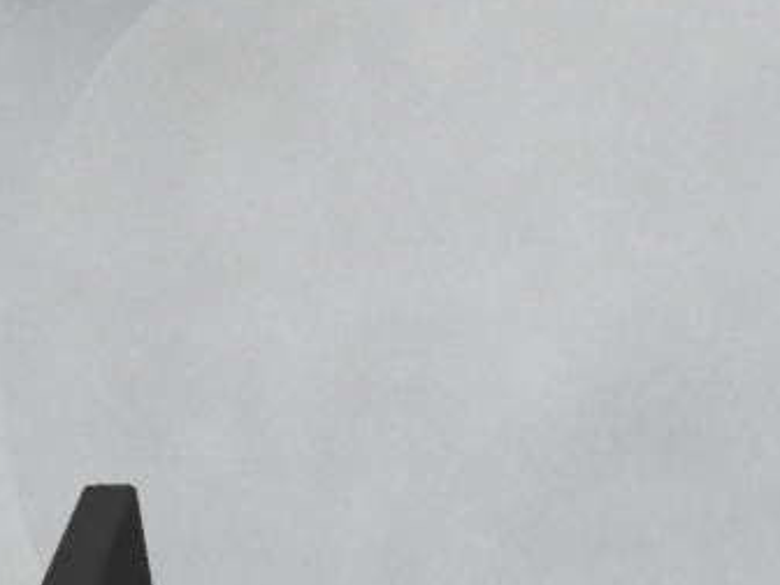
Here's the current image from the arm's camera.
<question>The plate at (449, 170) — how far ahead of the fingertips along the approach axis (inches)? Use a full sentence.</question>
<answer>The forward distance from the fingertips along the tool axis to the plate at (449, 170) is 2.1 in.</answer>
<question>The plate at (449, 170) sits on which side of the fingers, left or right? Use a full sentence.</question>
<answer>To center on the plate at (449, 170), the arm must translate left.</answer>
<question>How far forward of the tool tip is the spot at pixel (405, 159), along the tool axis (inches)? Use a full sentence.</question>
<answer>Looking down the gripper's axis, the fingertips are behind the spot at pixel (405, 159) by 2.1 in.</answer>
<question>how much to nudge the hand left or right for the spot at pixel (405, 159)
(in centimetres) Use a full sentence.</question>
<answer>Seen from the wrist camera, the spot at pixel (405, 159) is offset from the fingertips by 2.3 cm to the left.</answer>
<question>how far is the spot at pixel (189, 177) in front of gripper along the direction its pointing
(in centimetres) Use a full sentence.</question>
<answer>The gripper's remaining advance to be level with the spot at pixel (189, 177) is 5.7 cm.</answer>
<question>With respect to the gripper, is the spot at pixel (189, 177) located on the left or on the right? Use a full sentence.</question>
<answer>The lateral correction needed for the spot at pixel (189, 177) is to the left.</answer>
